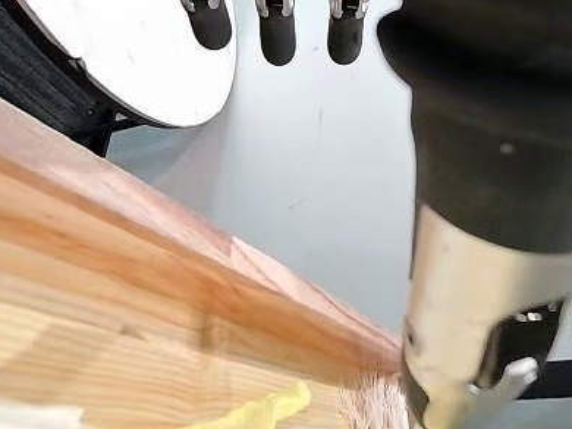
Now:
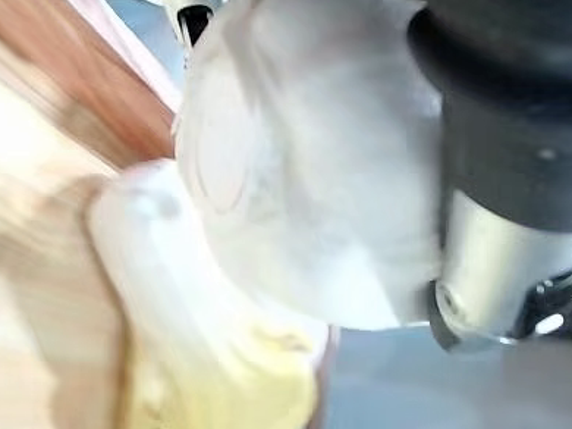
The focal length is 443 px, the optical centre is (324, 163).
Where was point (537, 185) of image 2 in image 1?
on the gripper
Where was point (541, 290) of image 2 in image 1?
on the gripper
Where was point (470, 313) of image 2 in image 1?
on the gripper
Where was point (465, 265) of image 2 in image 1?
on the gripper
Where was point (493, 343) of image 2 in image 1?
on the gripper
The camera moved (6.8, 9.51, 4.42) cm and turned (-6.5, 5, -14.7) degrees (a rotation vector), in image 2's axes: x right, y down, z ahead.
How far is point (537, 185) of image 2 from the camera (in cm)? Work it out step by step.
Match in image 1: it moves with the camera, so can't triangulate
Estimated depth ~ 6.5 cm
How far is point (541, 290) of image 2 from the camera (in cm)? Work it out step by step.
Match in image 1: it moves with the camera, so can't triangulate
Estimated depth ~ 8.2 cm
